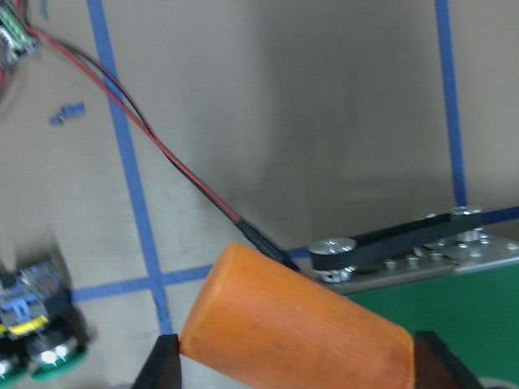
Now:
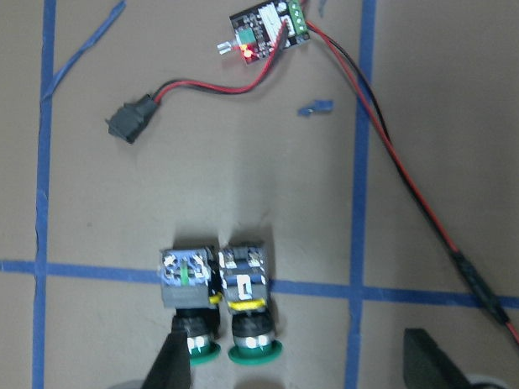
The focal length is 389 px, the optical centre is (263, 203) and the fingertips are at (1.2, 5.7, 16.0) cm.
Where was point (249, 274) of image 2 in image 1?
[22, 297]
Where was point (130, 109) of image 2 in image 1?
out of view
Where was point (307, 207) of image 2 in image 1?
[87, 213]
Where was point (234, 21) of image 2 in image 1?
out of view
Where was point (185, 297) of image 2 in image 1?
out of view
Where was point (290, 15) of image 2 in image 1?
[4, 26]
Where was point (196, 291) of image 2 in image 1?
out of view
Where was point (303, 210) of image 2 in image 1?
[83, 217]
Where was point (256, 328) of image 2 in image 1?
[48, 344]
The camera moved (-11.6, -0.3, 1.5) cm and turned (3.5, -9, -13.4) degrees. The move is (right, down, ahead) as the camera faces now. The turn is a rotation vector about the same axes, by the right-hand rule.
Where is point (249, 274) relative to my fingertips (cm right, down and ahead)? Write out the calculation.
Same point in image 1: (22, 297)
Lens distortion: small
With the camera's turn undone = (22, 297) rotated by (-3.5, 9, 13.4) degrees = (81, 266)
Parallax in x = 81 - 249 = -168 px
Pixels from centre = 81 - 263 = -182 px
Depth = (focal length * move right - pixels from centre * move ahead) / parallax = (389 * (-11.6) - (-182) * 1.5) / (-168) = (-4512.4 - (-273)) / (-168) = -4239.4 / (-168) = 25.2 cm
Right of the camera = (x - centre x) * depth / focal length = (249 - 263) * 25.2 / 389 = -0.9 cm
Down from the camera = (y - centre y) * depth / focal length = (274 - 203) * 25.2 / 389 = 4.6 cm
Offset = (right, down, depth) - fingertips = (-0.9, 4.6, 25.2) - (1.2, 5.7, 16.0) = (-2.1, -1.1, 9.2) cm
If I closed now, would that point be between the fingertips? no
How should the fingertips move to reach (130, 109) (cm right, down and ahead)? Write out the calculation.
Same point in image 1: out of view, so can't triangulate
Depth by eye ≈ 27.9 cm
Right of the camera = (x - centre x) * depth / focal length = (130 - 263) * 27.9 / 389 = -9.5 cm
Down from the camera = (y - centre y) * depth / focal length = (109 - 203) * 27.9 / 389 = -6.7 cm
Offset = (right, down, depth) - fingertips = (-9.5, -6.7, 27.9) - (1.2, 5.7, 16.0) = (-10.7, -12.4, 11.9) cm
If I closed now, would that point be between the fingertips? no
